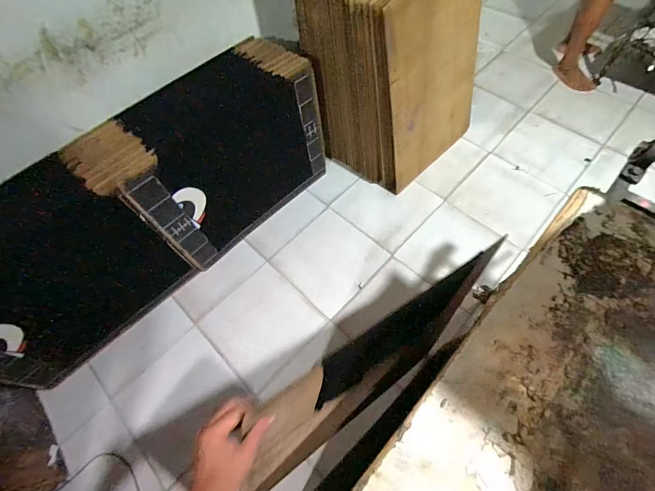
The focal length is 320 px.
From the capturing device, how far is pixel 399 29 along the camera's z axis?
1.057m

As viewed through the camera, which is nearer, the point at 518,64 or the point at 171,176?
the point at 171,176

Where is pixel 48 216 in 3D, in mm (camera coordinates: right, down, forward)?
(-924, -95, 1077)

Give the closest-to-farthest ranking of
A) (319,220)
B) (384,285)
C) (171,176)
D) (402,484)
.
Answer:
(402,484) < (171,176) < (384,285) < (319,220)

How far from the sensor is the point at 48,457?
112.4 centimetres

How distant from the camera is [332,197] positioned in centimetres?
170.5

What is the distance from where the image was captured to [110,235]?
1326mm

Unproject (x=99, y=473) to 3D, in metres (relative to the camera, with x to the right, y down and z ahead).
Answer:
(-0.822, 0.822, 1.168)

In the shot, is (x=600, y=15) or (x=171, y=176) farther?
(x=600, y=15)

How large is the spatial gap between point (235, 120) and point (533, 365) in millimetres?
1333

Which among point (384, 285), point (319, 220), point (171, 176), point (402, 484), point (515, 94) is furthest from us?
point (515, 94)

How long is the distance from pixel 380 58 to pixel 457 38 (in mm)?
476

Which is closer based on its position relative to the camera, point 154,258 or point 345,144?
point 154,258

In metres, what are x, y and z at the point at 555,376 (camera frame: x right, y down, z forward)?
(0.358, 0.206, 0.509)

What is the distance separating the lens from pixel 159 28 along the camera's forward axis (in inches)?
41.50

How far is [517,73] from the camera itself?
1.954m

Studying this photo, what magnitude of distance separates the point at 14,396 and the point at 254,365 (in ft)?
2.632

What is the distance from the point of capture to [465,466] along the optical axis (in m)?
0.465

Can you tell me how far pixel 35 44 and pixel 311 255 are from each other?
1.107 metres

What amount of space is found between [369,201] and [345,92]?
0.498 metres

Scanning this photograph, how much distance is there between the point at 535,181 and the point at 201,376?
1.760 m

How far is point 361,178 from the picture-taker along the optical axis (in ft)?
5.512

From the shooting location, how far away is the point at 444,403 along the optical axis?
0.501 meters
